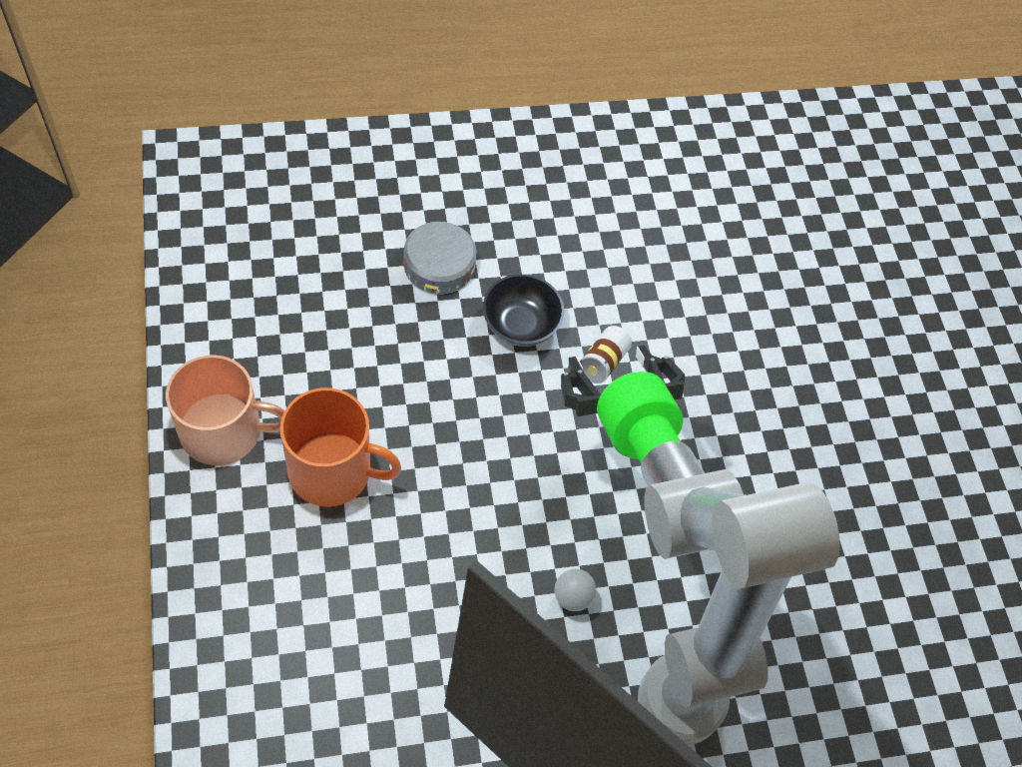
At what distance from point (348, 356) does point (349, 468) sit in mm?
194

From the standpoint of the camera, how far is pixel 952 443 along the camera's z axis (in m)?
1.37

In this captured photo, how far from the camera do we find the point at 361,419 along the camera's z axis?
122.7cm

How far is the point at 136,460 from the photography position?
205.9 centimetres

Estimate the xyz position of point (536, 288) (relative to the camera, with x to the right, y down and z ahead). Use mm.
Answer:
(30, -112, 1395)

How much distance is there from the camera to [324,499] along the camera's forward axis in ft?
4.08

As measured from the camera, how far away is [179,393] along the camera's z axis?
4.112 ft

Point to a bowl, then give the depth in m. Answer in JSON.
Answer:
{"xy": [523, 310], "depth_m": 1.397}

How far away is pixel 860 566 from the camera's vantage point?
1.28m

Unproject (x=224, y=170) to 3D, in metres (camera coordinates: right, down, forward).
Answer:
(-0.352, -0.261, 1.459)

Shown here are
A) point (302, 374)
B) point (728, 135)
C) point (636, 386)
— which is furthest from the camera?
point (728, 135)

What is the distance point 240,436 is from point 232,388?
0.255 ft

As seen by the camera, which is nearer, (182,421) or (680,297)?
(182,421)

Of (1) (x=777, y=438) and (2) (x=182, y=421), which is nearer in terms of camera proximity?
(2) (x=182, y=421)

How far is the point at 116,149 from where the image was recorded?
237.2 cm

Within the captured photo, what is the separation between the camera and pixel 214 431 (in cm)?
120.3

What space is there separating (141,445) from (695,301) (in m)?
1.10

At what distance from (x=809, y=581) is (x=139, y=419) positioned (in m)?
1.28
